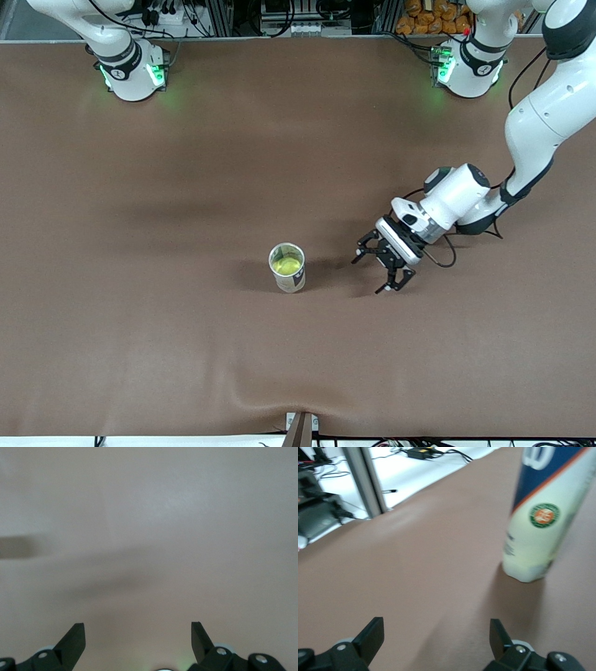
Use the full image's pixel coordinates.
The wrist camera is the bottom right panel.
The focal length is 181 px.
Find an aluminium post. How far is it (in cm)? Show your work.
Location: (363, 480)
Endpoints: (355, 483), (376, 475)
Span in pixels = √((376 - 355)² + (483 - 475)²) = 22 px
Physical span ≈ 4.5 cm
Depth = focal length · physical span / span in pixels = 181 · 4.5 / 22 = 37.0 cm
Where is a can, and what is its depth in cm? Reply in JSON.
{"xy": [540, 526], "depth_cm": 19.9}
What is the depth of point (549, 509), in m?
0.18
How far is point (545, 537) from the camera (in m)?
0.21
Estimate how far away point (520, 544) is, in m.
0.23
